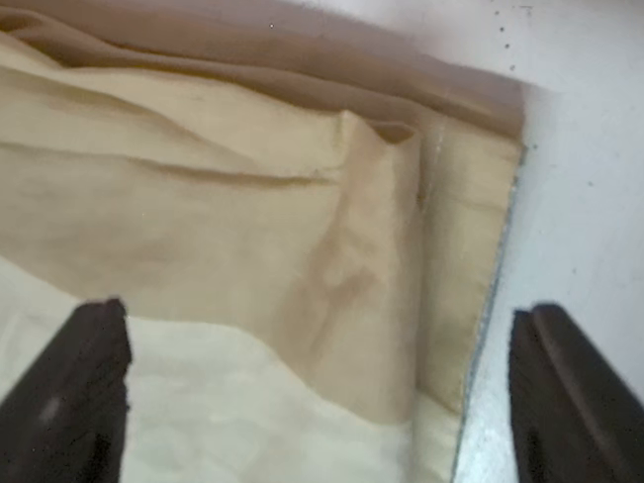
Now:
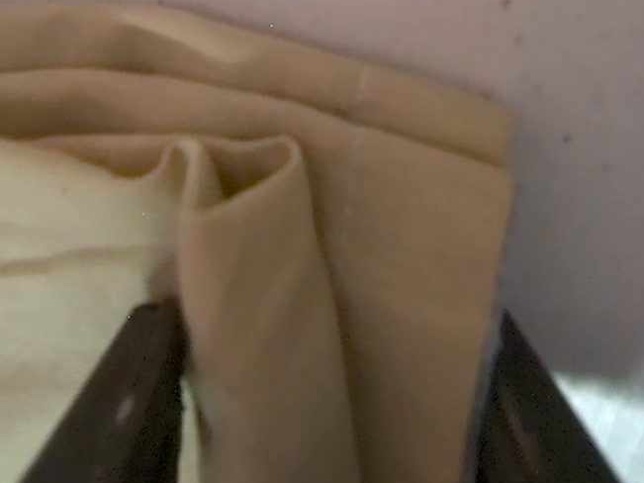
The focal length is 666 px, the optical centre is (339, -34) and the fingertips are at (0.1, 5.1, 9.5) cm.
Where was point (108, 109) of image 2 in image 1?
[300, 92]
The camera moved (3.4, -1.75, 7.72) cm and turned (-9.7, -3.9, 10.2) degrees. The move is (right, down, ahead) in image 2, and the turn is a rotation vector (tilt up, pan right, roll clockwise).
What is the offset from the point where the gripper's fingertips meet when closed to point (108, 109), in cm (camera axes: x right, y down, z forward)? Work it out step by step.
Same point in image 1: (300, 92)
Lens distortion: small
Without the rotation = (300, 92) rotated by (9.7, 3.9, -10.2) degrees = (358, -21)
Shift in x = 358 - 108 = 250 px
Pixels from centre = 358 - 339 = 19 px
Depth = (focal length · move right - pixels from centre · move ahead) / shift = (666 · 3.4 - 19 · 7.72) / 250 = (2264.4 - 146.68) / 250 = 2117.72 / 250 = 8.5 cm
Right of the camera = (x - centre x) · depth / focal length = (108 - 339) · 8.5 / 666 = -2.9 cm
Down from the camera = (y - centre y) · depth / focal length = (109 - (-34)) · 8.5 / 666 = 1.8 cm
Offset = (right, down, depth) - fingertips = (-2.9, 1.8, 8.5) - (0.1, 5.1, 9.5) = (-3.0, -3.3, -1.0) cm
Would closing now pinch that exact spot? no
